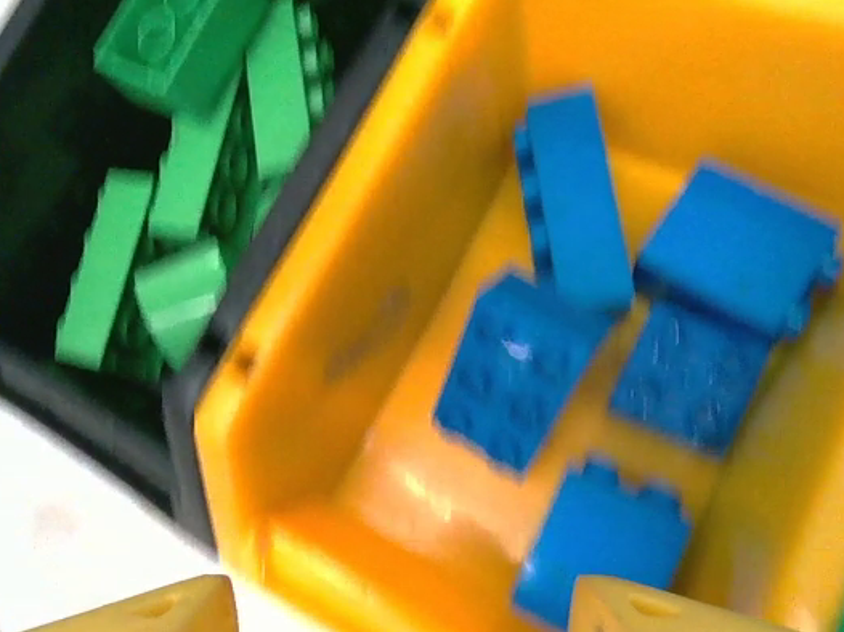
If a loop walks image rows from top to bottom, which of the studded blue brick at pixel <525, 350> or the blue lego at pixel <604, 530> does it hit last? The blue lego.
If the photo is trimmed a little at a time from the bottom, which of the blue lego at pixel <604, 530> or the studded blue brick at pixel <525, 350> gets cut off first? The blue lego.
